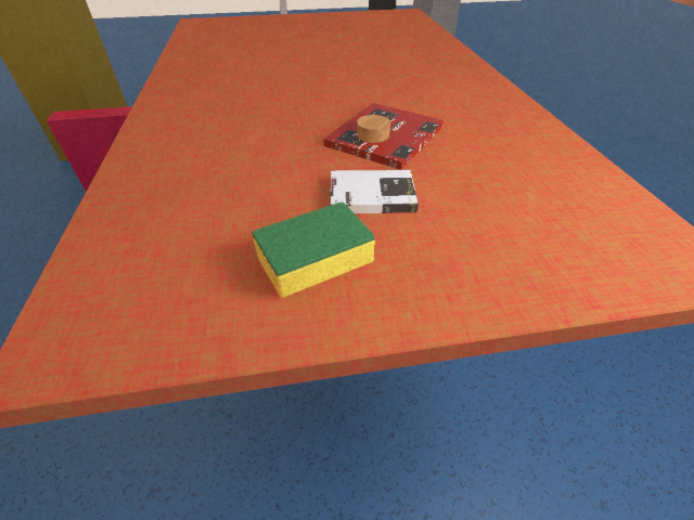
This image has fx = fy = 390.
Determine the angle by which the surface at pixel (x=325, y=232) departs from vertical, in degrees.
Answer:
90
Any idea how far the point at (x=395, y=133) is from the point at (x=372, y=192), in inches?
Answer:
7
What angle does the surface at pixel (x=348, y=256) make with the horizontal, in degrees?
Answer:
89
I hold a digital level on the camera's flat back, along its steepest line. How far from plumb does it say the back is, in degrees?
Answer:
44
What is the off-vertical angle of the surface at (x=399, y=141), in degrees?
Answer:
90
